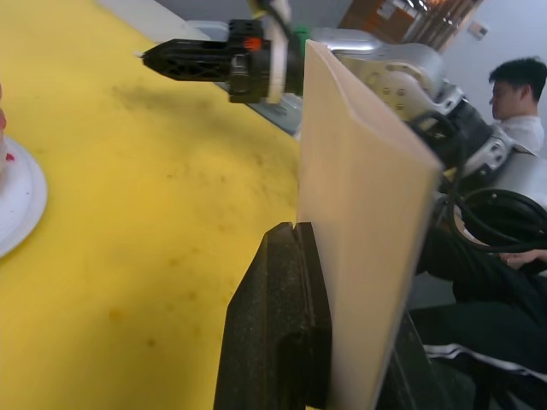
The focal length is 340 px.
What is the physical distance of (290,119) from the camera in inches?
17.29

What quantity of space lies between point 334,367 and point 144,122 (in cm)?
28.2

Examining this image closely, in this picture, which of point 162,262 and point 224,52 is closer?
point 162,262

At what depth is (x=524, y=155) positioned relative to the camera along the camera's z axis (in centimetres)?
28.0

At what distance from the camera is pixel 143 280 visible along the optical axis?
0.184 m

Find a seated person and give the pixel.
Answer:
[513,93]

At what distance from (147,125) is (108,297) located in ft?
0.566

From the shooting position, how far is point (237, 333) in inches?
2.37

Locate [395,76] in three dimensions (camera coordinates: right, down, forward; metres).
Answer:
(0.091, -0.098, 0.253)

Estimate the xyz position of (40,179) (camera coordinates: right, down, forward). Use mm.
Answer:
(-131, -15, 187)

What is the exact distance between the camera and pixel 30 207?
0.172m

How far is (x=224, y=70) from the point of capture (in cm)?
27.5

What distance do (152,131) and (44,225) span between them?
13.2 centimetres

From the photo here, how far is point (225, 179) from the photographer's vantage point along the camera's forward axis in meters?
0.290

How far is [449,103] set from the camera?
0.256 m

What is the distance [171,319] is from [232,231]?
86mm

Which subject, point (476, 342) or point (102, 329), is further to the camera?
point (476, 342)

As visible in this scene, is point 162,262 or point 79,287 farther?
point 162,262
